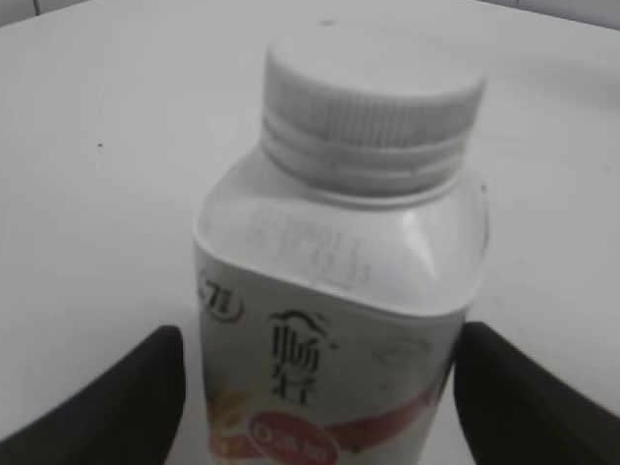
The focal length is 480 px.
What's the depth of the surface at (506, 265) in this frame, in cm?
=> I'd say 23.2 cm.
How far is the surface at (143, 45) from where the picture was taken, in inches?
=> About 13.7 in.
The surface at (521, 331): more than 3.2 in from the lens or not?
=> yes
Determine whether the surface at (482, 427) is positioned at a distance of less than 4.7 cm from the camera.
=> no
